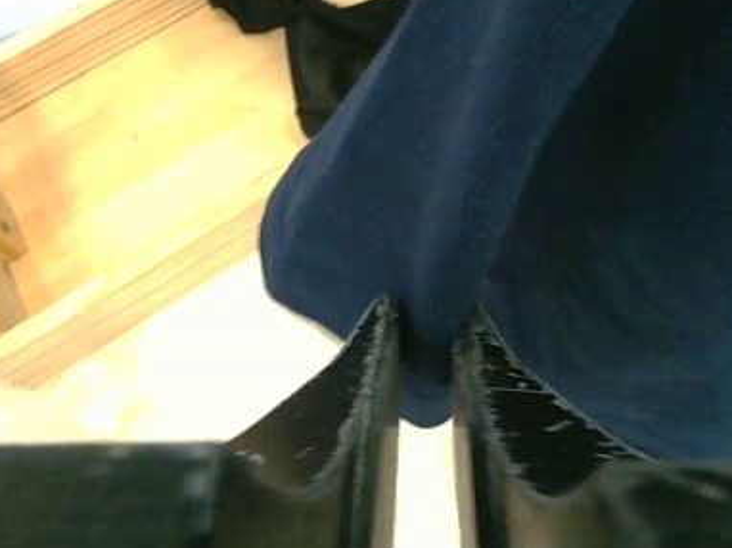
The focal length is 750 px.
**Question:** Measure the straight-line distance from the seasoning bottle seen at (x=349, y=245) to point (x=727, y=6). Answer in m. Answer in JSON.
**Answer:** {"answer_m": null}

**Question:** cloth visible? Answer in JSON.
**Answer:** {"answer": true}

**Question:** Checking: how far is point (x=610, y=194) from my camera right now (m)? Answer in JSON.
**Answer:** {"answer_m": 0.157}

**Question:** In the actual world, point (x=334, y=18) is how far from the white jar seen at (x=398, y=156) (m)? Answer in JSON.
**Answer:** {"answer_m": null}

